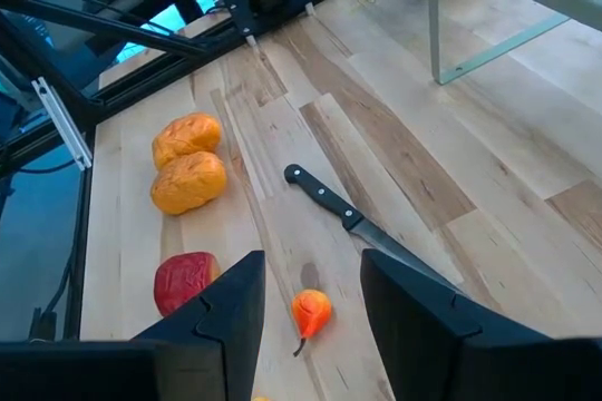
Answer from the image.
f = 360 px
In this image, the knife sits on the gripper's right.
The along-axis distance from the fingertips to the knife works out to 20.4 centimeters.
